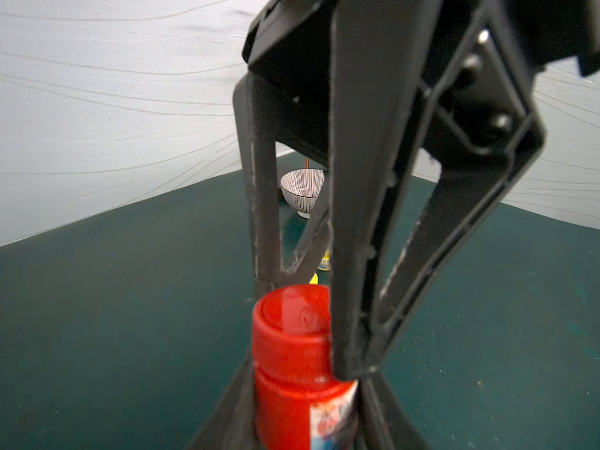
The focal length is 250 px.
camera depth of the small red paint jar at (290, 404) (centimeters) ... 6.8
distance from the small red paint jar at (290, 404) to the spot at (578, 246) (centimeters) ... 57.0
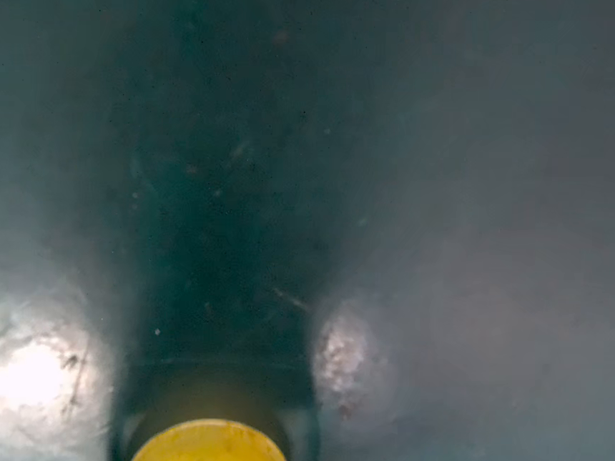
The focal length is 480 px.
camera depth of the spot at (600, 366) (centimeters) ... 10.8
distance from the spot at (65, 384) to the spot at (375, 383) (centimeters) ... 6.0
